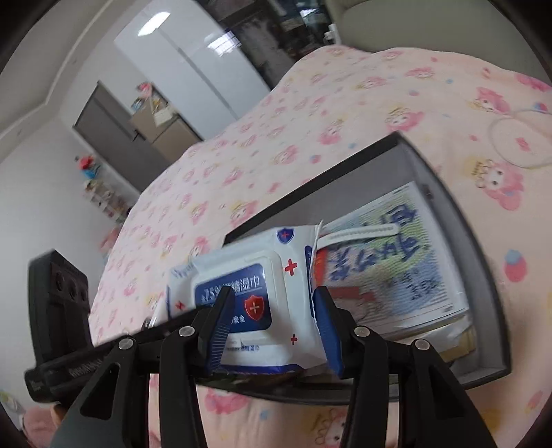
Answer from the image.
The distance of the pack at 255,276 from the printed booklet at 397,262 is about one hundred forty-four millimetres.
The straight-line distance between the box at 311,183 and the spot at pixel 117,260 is one thousand one hundred eighteen millimetres.
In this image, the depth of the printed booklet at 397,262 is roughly one hundred eighty-six millimetres.
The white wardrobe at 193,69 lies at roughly one thousand two hundred seventy-eight millimetres from the camera.
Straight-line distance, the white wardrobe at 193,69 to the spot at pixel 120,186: one thousand nine hundred seventy-eight millimetres.
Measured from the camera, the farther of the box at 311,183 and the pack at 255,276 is the box.
